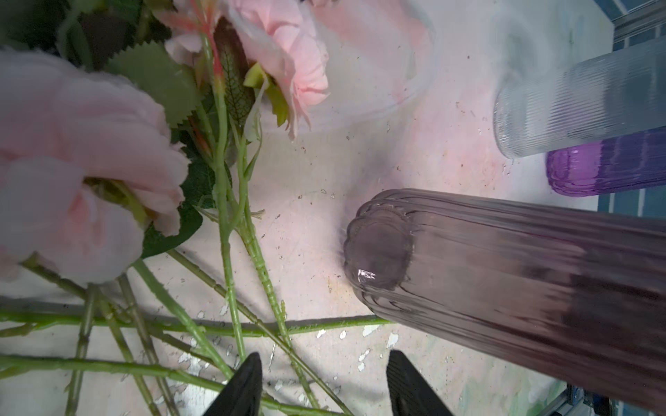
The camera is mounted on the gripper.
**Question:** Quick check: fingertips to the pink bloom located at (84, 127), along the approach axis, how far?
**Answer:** 1.0 centimetres

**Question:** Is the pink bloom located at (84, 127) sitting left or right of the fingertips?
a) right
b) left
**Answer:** b

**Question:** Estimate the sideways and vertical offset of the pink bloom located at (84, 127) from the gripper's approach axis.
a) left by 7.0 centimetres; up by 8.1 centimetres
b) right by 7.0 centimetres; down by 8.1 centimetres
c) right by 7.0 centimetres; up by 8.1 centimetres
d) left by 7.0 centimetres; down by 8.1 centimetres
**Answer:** a

